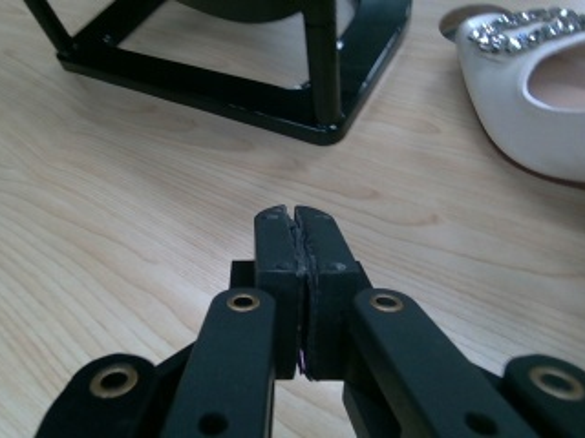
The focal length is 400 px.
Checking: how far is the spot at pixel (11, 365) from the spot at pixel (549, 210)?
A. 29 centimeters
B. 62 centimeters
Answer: A.
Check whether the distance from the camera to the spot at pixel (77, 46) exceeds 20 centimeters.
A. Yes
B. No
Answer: A.
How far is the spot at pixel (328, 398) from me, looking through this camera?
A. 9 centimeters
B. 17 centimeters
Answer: B.
